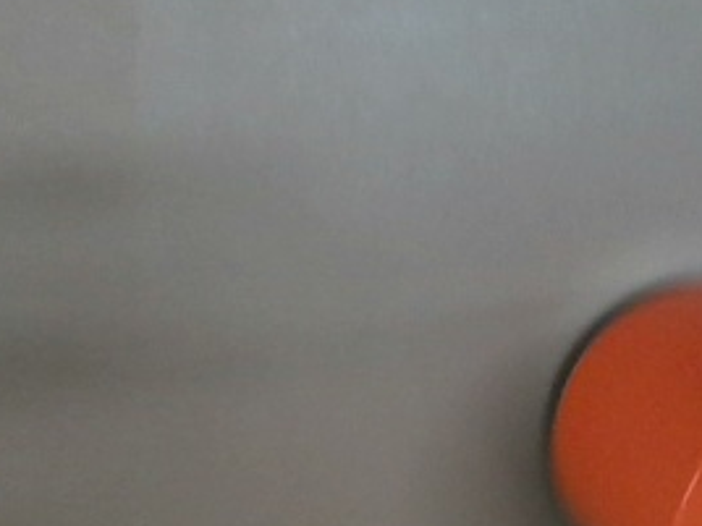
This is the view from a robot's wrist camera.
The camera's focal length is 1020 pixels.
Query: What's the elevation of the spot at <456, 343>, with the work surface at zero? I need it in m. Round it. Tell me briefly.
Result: It's 0.00 m up.
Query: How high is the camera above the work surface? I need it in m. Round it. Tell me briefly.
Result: The camera is at 0.57 m.
